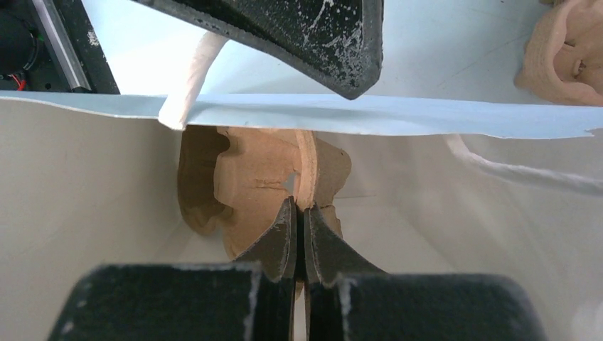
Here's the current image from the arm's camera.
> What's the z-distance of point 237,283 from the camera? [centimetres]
The distance between the lens and point 237,283 is 3.2 centimetres.
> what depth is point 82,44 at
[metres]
The z-distance from the camera to point 82,44 is 0.335 metres.
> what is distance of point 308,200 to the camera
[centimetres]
The depth of point 308,200 is 12.8 centimetres.
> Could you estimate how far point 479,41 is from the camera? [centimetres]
Point 479,41 has a depth from the camera of 36.9 centimetres.
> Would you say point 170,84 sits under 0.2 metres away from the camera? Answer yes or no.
no
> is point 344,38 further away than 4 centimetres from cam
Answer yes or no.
yes
